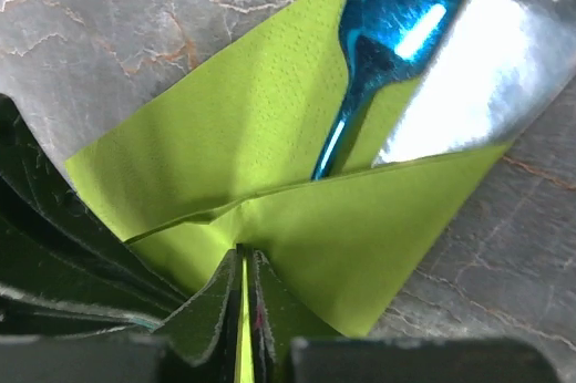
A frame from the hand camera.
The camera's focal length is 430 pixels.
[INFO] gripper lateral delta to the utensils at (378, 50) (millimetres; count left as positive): -31
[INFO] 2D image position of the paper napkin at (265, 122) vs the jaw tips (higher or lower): higher
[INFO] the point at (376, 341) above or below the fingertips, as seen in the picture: below
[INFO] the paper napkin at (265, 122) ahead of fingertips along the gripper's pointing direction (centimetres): 2
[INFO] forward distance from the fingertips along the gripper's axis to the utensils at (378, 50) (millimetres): 8
